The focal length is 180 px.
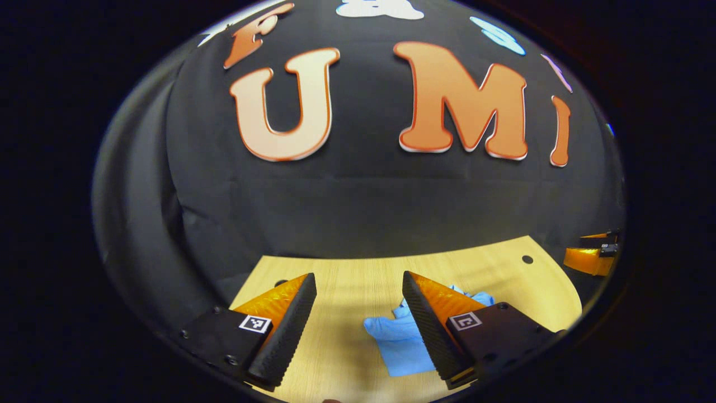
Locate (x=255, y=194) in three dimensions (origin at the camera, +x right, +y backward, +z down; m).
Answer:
(-0.235, -0.364, -0.028)

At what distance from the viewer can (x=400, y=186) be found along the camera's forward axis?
1.057 ft

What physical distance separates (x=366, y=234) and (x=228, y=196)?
37.1cm

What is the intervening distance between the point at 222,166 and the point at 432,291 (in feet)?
1.58

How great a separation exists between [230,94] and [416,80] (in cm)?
37.5

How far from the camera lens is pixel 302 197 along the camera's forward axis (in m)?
0.35

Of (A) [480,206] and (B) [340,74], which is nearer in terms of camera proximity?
(B) [340,74]

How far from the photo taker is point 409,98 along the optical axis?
230mm

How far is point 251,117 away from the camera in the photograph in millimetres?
271

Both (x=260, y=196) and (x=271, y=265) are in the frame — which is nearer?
(x=260, y=196)

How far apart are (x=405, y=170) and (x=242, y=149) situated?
0.34 meters

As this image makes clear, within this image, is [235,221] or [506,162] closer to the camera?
[506,162]

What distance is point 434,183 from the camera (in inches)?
12.58

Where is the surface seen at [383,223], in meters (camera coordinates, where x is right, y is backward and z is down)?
(0.053, -0.369, 0.042)

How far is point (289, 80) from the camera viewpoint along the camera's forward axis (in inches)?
9.02

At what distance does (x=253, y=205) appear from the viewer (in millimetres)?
379

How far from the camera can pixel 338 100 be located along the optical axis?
0.805ft
